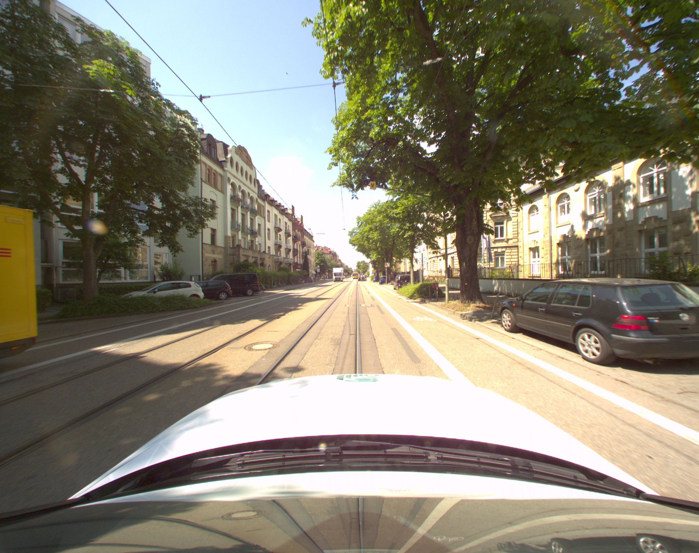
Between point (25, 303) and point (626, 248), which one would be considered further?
point (626, 248)

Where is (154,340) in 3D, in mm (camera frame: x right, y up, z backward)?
(-5109, -1646, -6690)

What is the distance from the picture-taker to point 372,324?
8.18 meters

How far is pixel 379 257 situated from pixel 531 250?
28743mm

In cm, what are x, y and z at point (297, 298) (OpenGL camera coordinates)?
(-399, -164, -1830)

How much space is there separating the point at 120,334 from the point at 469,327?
1042cm

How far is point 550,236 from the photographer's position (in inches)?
787

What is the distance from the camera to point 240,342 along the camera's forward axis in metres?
6.20

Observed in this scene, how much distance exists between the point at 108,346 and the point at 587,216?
2422cm

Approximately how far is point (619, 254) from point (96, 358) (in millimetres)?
22441

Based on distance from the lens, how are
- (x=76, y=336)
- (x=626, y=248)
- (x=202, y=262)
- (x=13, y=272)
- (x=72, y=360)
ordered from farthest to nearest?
(x=202, y=262), (x=626, y=248), (x=76, y=336), (x=72, y=360), (x=13, y=272)

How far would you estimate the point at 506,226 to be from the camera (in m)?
32.1

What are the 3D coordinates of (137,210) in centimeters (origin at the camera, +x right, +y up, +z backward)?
(-1128, 329, -1358)

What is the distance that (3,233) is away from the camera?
4.35 meters

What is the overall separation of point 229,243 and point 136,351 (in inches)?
1238

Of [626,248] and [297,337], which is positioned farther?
[626,248]

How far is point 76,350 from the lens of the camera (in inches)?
236

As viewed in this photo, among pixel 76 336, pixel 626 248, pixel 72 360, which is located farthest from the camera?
pixel 626 248

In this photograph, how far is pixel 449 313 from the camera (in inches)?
431

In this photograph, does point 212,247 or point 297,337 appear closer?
point 297,337

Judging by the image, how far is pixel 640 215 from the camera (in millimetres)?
13777

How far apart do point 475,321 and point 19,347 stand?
10.7 m

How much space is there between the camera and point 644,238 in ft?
45.3
